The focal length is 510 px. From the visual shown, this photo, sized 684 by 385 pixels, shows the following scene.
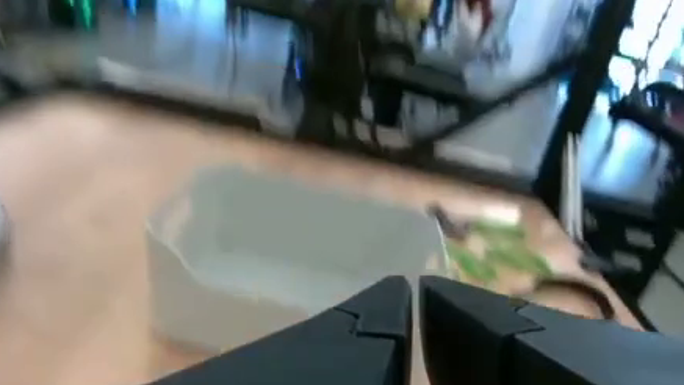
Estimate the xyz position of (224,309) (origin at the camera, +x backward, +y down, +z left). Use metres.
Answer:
(-0.316, 0.072, 0.072)

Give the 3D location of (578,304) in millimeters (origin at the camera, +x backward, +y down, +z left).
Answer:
(-502, 114, -241)

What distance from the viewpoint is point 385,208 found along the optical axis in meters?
0.42

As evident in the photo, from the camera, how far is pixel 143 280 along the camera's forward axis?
392 millimetres

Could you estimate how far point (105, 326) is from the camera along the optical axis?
341 mm

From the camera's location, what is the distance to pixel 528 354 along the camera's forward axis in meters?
0.06

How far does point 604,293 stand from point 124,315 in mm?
453

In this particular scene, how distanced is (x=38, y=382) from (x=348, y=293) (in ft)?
0.74

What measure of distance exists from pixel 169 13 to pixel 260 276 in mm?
4017

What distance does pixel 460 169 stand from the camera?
0.77 meters

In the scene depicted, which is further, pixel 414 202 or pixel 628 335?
pixel 414 202

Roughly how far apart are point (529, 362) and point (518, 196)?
75.2cm

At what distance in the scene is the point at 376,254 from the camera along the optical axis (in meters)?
0.43

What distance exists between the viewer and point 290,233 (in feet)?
1.42

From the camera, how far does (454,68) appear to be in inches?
49.13

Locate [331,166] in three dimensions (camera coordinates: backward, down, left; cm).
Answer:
(-70.2, -3.5, 1.4)

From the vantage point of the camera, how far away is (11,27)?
3698mm

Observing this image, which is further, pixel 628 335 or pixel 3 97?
pixel 3 97

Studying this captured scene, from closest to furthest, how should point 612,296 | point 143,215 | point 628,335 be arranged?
point 628,335, point 143,215, point 612,296

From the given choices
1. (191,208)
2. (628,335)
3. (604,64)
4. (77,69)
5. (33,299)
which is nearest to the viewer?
(628,335)

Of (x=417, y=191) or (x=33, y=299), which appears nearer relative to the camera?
(x=33, y=299)

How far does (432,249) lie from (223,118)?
1.492ft

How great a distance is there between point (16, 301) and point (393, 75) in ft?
3.24
